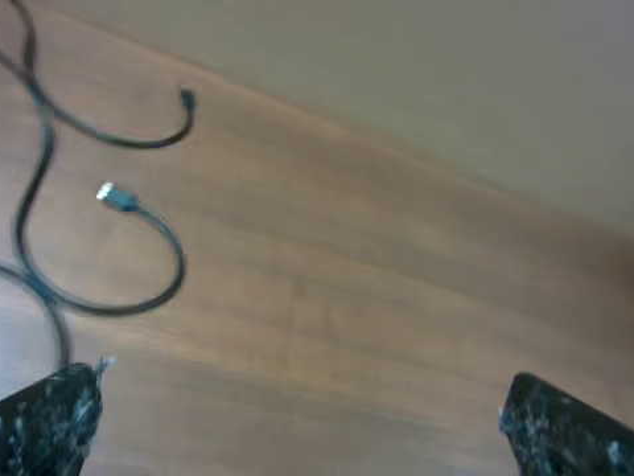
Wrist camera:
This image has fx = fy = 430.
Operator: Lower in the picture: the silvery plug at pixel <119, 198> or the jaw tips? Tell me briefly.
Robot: In the picture, the jaw tips appear lower than the silvery plug at pixel <119, 198>.
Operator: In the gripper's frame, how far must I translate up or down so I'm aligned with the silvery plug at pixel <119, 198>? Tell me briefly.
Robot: You'd move 5.6 cm down.
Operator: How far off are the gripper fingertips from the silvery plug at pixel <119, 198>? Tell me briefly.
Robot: About 31.8 cm from the silvery plug at pixel <119, 198>.
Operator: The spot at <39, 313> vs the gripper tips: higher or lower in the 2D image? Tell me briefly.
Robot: In the 2D image, the spot at <39, 313> appears higher than the gripper tips.
